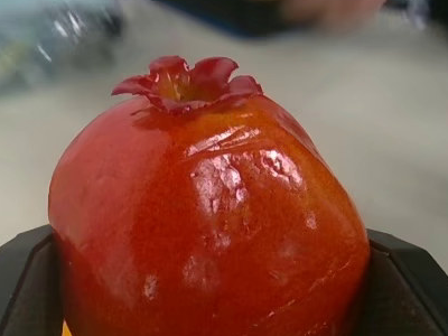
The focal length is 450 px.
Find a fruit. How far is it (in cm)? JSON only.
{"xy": [210, 238], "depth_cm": 7.1}
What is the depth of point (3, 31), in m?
0.429
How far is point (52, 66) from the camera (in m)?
0.436
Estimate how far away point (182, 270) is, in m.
0.070
